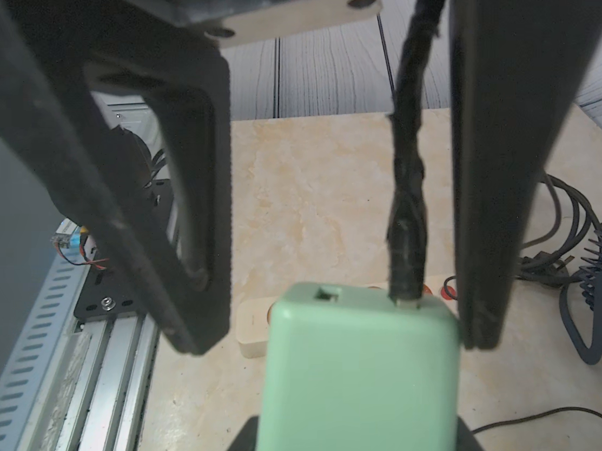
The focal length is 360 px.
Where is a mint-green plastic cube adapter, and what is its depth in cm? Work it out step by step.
Pixel: (361, 373)
Edge pixels: (262, 398), (456, 407)
Span in the image = √((456 − 262)² + (407 − 398)²) = 194 px
Real span ≈ 3.9 cm
Distance from the camera = focal length × real span / span in the image = 360 × 3.9 / 194 = 7.2 cm
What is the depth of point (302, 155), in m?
0.563
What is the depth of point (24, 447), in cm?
30.2
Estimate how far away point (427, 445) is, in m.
0.072
